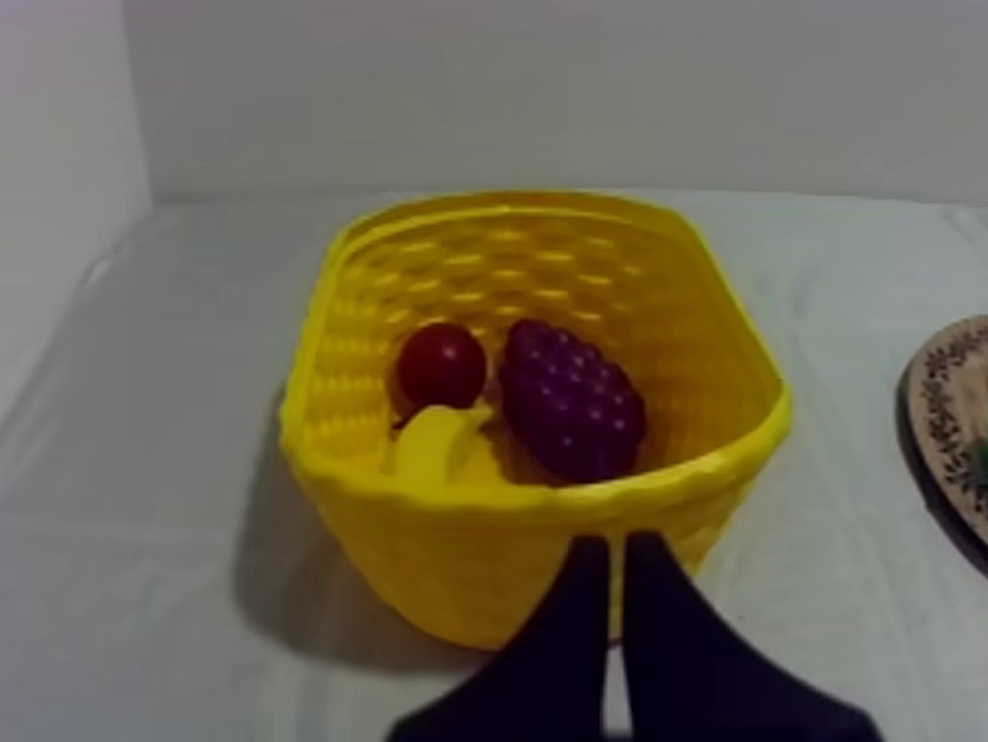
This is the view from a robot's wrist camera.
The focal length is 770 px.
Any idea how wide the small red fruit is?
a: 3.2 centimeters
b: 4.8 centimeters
b
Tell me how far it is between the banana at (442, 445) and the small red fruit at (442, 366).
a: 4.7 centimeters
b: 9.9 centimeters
a
